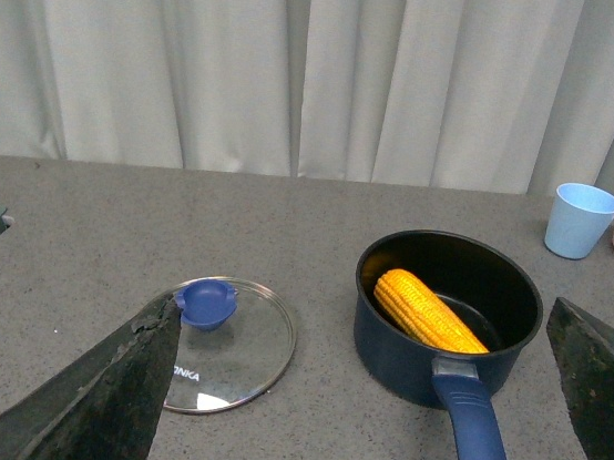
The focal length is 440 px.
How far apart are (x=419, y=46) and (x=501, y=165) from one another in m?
0.249

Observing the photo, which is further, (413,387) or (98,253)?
(98,253)

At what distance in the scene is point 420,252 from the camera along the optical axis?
474 mm

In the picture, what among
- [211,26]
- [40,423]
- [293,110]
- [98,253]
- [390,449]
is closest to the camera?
[40,423]

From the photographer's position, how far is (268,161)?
2.404ft

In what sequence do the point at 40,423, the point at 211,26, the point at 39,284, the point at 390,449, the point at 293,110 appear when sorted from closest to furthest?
the point at 40,423
the point at 390,449
the point at 39,284
the point at 211,26
the point at 293,110

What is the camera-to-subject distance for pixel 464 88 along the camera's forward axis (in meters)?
0.649

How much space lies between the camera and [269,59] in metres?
0.636

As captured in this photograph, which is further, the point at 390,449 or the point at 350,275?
the point at 350,275

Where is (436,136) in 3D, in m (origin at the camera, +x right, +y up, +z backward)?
(0.201, 0.145, -0.683)

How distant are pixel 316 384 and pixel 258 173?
42.9 cm

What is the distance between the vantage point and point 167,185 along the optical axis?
2.310 feet

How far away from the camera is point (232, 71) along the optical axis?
65.7 centimetres

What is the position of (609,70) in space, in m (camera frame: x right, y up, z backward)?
(0.438, 0.231, -0.622)

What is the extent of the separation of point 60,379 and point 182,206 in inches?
23.66

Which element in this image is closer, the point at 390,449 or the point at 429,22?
the point at 390,449

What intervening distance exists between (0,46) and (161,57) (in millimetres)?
239

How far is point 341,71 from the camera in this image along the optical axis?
63.0 centimetres

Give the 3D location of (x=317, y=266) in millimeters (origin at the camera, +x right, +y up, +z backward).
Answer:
(13, -45, -548)

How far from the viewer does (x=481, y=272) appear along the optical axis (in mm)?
455

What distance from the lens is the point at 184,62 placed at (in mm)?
667

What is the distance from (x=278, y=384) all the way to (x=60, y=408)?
35.5cm

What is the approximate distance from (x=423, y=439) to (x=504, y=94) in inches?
19.88
